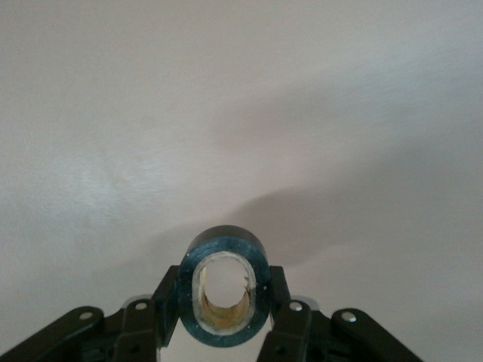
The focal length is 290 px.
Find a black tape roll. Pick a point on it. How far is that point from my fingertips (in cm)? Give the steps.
Where the fingertips would meet: pixel (225, 294), depth: about 16.4 cm
Black tape roll: pixel (238, 323), depth: about 13.9 cm
Forward = object depth - fingertip depth = 13.9 - 16.4 = -2.5 cm
Right of the fingertips: about 0.8 cm
Down from the fingertips: about 0.5 cm
Total distance = sqrt(forward^2 + right^2 + down^2) = sqrt((-2.5)^2 + 0.8^2 + 0.5^2) = 2.7 cm
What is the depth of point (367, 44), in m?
0.19
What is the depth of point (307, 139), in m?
0.20
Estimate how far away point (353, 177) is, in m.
0.20
